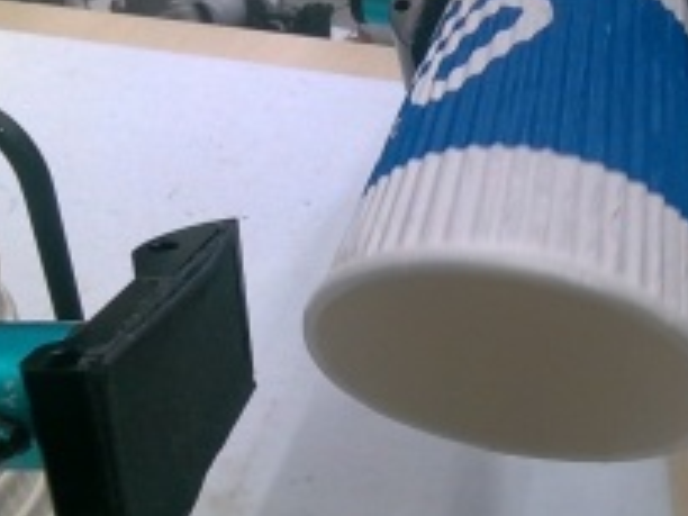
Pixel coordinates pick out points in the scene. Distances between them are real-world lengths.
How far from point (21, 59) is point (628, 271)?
52.6 centimetres

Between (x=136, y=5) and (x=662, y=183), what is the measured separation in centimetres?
214.9

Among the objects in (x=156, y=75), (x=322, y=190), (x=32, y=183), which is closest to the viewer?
(x=32, y=183)

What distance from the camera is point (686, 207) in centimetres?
10.6

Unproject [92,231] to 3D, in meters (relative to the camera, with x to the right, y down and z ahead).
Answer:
(-0.115, -0.013, 0.363)

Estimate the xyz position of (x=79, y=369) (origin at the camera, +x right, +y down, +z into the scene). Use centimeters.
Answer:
(-2.4, 1.0, 7.2)

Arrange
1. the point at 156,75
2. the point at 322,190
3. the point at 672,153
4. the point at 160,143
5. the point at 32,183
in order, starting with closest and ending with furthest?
the point at 672,153
the point at 32,183
the point at 322,190
the point at 160,143
the point at 156,75

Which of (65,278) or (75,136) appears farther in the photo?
(75,136)

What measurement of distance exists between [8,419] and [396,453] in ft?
0.62

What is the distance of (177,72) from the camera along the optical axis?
51.9cm

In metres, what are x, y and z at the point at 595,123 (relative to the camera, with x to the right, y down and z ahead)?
(0.039, -0.021, 0.108)

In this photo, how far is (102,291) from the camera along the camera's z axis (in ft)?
1.07

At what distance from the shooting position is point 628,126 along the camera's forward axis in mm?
110

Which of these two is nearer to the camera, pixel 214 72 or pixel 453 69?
pixel 453 69

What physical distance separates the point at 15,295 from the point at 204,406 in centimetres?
26.4

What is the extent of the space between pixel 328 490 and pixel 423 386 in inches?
5.46

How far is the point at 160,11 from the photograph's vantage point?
197.2 cm

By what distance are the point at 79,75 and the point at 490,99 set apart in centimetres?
45.1

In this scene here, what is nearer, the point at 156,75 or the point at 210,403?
the point at 210,403

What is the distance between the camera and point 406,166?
0.11 meters

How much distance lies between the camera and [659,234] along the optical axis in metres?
0.10

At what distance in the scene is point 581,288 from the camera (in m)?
0.09

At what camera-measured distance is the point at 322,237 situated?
0.36m
